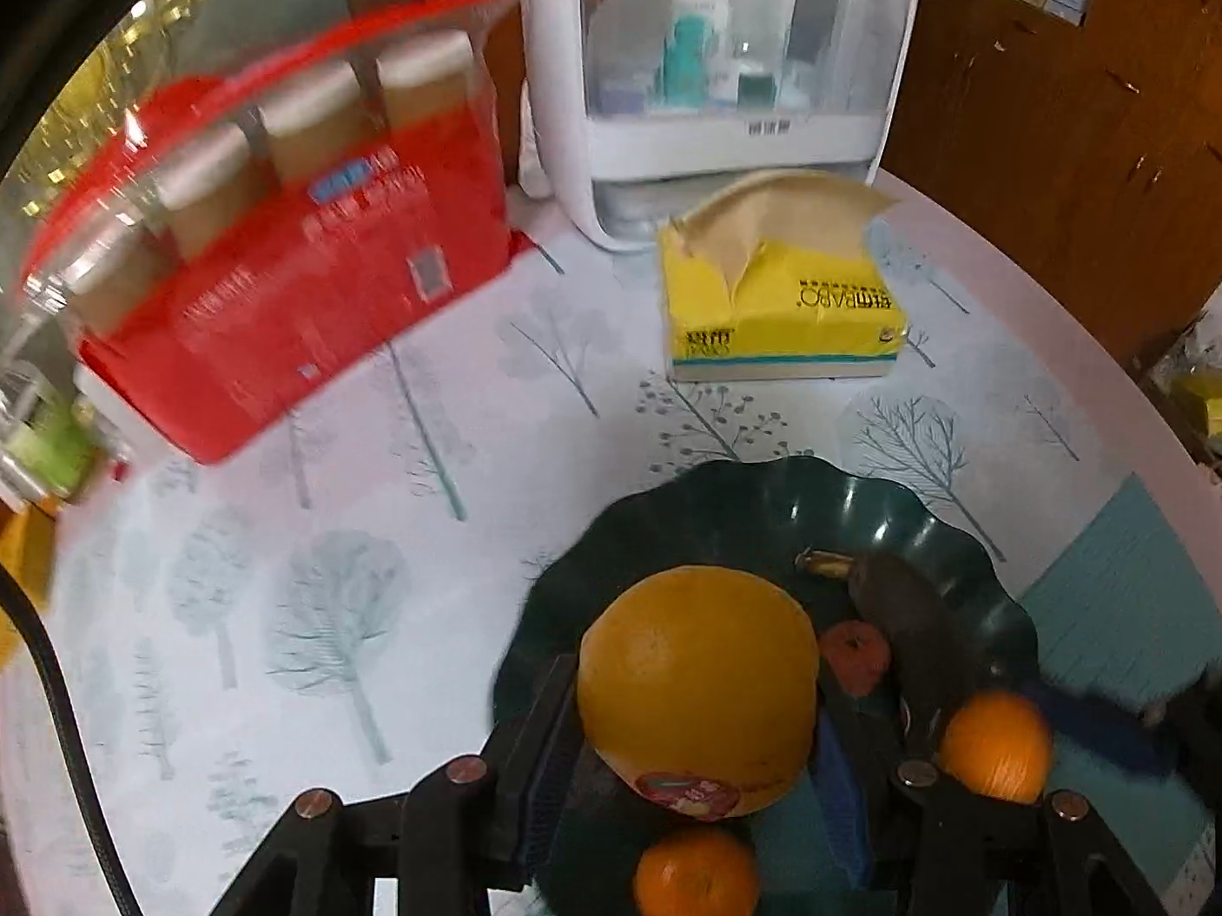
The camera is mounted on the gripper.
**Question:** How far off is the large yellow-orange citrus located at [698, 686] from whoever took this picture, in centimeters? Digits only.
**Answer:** 8.3

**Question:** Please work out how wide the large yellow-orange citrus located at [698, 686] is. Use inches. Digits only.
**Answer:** 1.7

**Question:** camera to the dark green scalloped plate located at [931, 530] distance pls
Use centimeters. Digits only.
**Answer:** 22.7

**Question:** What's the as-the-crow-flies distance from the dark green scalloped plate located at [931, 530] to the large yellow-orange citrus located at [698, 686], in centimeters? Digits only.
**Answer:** 18.3

